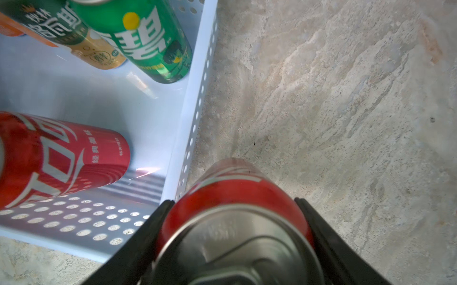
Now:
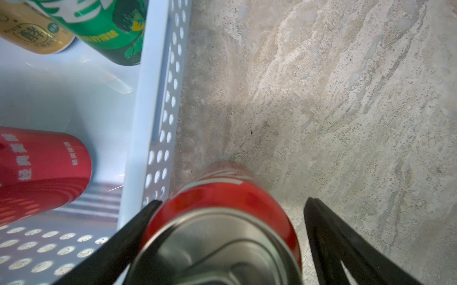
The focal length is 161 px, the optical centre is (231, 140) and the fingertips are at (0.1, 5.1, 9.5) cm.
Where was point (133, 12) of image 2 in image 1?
[176, 51]
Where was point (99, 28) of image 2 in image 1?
[153, 62]
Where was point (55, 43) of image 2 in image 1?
[113, 62]
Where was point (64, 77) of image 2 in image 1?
[114, 86]
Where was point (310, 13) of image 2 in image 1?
[310, 52]
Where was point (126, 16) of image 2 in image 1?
[171, 54]
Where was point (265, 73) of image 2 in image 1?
[269, 98]
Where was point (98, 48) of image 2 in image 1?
[145, 72]
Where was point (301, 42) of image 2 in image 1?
[301, 75]
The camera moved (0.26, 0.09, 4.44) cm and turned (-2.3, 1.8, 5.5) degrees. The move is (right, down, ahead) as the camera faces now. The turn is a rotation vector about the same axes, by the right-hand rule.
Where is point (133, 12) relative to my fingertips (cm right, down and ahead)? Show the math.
Same point in image 1: (176, 51)
Lens distortion: small
Corrected for the turn = (176, 51) rotated by (2.3, -1.8, -5.5) degrees = (160, 47)
Shift in y = 47 - 12 = 35 px
Pixels from centre = 47 - 140 = -93 px
Depth = (focal length * move down - pixels from centre * move ahead) / shift = (161 * 0.09 - (-93) * 4.44) / 35 = (14.49 - (-412.92)) / 35 = 427.41 / 35 = 12.2 cm
Right of the camera ≈ -7.5 cm
Down from the camera ≈ -9.1 cm
Offset = (right, down, depth) - fingertips = (-7.5, -9.1, 12.2) - (0.1, 5.1, 9.5) = (-7.6, -14.2, 2.7) cm
Between the fingers? no
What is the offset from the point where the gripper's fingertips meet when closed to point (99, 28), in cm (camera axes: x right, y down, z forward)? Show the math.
Same point in image 1: (153, 62)
Lens distortion: small
Corrected for the turn = (153, 62) rotated by (2.3, -1.8, -5.5) degrees = (137, 61)
Shift in x = 137 - 99 = 38 px
Pixels from centre = 137 - 231 = -94 px
Depth = (focal length * move right - pixels from centre * move ahead) / shift = (161 * 0.26 - (-94) * 4.44) / 38 = (41.86 - (-417.36)) / 38 = 459.22 / 38 = 12.1 cm
Right of the camera ≈ -10.0 cm
Down from the camera ≈ -7.9 cm
Offset = (right, down, depth) - fingertips = (-10.0, -7.9, 12.1) - (0.1, 5.1, 9.5) = (-10.1, -13.0, 2.6) cm
Between the fingers? no
